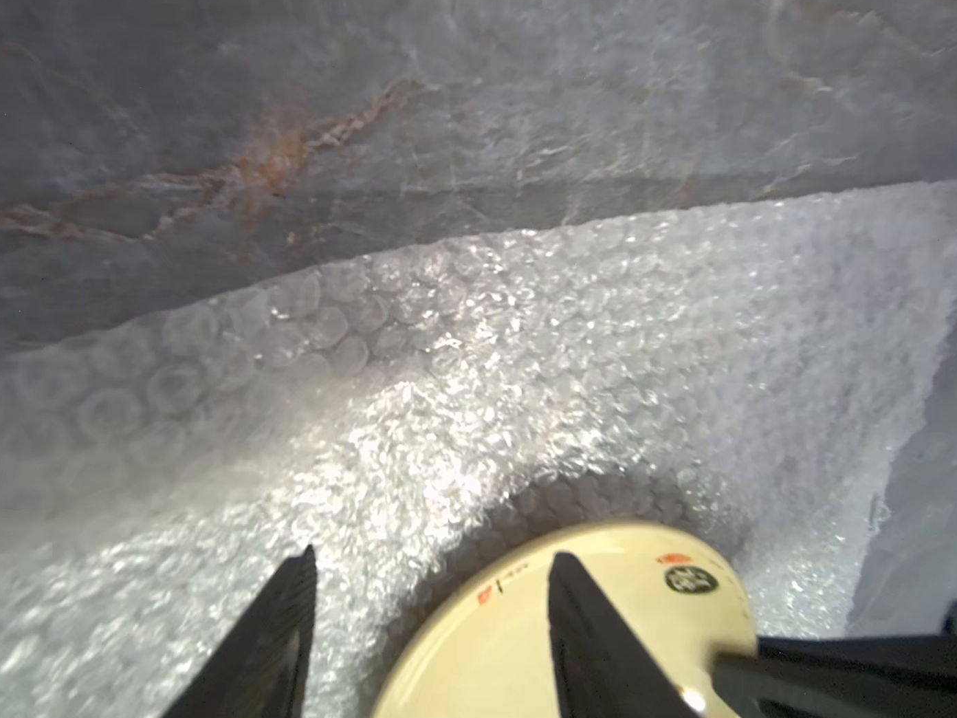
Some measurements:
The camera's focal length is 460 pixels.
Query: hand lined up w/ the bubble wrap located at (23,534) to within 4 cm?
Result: No.
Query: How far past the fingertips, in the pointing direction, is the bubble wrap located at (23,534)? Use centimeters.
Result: About 1.3 cm, forward only.
